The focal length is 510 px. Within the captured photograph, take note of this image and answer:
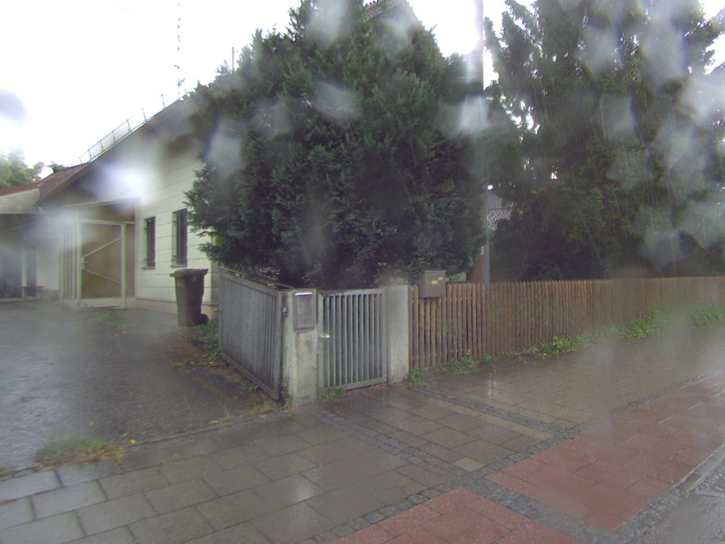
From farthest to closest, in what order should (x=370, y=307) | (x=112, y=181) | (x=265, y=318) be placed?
(x=112, y=181) > (x=370, y=307) > (x=265, y=318)

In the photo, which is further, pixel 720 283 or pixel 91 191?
pixel 91 191

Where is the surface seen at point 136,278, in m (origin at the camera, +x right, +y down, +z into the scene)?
(-5.54, 0.14, 12.92)

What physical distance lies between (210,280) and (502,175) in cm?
708

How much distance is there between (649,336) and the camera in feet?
31.4

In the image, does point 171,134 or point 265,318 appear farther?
point 171,134

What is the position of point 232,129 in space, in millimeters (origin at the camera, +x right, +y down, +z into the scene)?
(-1492, -1588, 5974)

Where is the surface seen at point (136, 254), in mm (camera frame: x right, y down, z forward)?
(-5546, -414, 12925)

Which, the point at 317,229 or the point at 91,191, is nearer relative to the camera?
the point at 317,229

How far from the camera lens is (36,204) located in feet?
62.8

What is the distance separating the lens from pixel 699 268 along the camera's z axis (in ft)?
44.9

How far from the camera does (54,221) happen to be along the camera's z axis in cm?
1344

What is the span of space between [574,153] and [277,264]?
8.16 m

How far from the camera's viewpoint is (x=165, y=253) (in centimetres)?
1146

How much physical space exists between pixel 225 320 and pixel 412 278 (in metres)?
2.35

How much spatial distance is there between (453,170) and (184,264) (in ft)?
21.2

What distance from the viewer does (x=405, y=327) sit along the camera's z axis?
23.3 ft

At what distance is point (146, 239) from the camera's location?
1232cm

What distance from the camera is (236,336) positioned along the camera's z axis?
6110 mm

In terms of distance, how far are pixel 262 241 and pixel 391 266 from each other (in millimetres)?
1695

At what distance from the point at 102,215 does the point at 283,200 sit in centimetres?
860

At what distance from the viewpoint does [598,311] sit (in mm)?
8785

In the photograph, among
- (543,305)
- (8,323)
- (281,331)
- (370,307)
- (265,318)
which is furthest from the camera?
(8,323)
